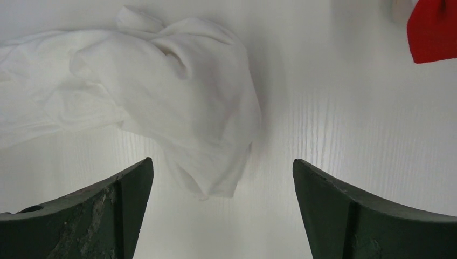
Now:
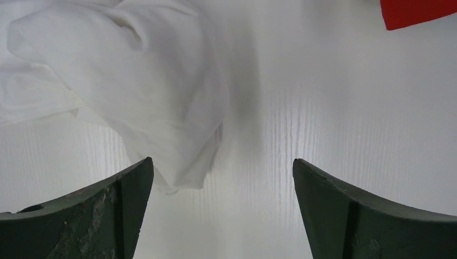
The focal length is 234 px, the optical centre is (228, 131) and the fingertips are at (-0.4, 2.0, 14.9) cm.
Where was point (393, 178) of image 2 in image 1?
[413, 184]
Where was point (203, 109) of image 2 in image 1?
[237, 128]
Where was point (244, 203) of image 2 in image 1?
[270, 211]
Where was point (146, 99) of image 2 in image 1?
[187, 119]
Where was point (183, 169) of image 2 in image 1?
[217, 180]
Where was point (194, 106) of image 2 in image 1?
[230, 126]
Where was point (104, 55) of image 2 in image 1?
[153, 81]
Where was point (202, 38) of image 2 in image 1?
[239, 65]
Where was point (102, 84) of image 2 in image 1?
[150, 105]
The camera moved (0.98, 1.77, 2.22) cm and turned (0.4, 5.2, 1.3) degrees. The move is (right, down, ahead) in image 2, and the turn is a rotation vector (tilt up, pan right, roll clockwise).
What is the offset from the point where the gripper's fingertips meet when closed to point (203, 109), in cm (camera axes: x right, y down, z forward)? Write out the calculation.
In image 1: (237, 128)
Lens distortion: small
Without the rotation = (237, 128) rotated by (-0.4, -5.2, -1.3) degrees = (216, 130)
Disparity in y = 130 - 109 = 21 px
Pixels from centre = 130 - 131 = -1 px
Depth = (focal length · move down - pixels from centre · move ahead) / disparity = (234 · 1.77 - (-1) · 2.22) / 21 = (414.18 - (-2.22)) / 21 = 416.4 / 21 = 19.8 cm
Right of the camera = (x - centre x) · depth / focal length = (203 - 228) · 19.8 / 234 = -2.1 cm
Down from the camera = (y - centre y) · depth / focal length = (109 - 131) · 19.8 / 234 = -1.9 cm
Offset = (right, down, depth) - fingertips = (-2.1, -1.9, 19.8) - (-0.4, 2.0, 14.9) = (-1.7, -3.9, 4.9) cm
Between the fingers? no
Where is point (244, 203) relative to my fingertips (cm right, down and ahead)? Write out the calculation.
In image 1: (270, 211)
Lens distortion: small
Without the rotation = (270, 211) rotated by (-0.4, -5.2, -1.3) degrees = (250, 211)
Disparity in y = 211 - 203 = 8 px, too small to triangulate
Estimated depth ≈ 26.6 cm
Right of the camera = (x - centre x) · depth / focal length = (244 - 228) · 26.6 / 234 = 1.8 cm
Down from the camera = (y - centre y) · depth / focal length = (203 - 131) · 26.6 / 234 = 8.2 cm
Offset = (right, down, depth) - fingertips = (1.8, 8.2, 26.6) - (-0.4, 2.0, 14.9) = (2.2, 6.2, 11.7) cm
Between the fingers? no
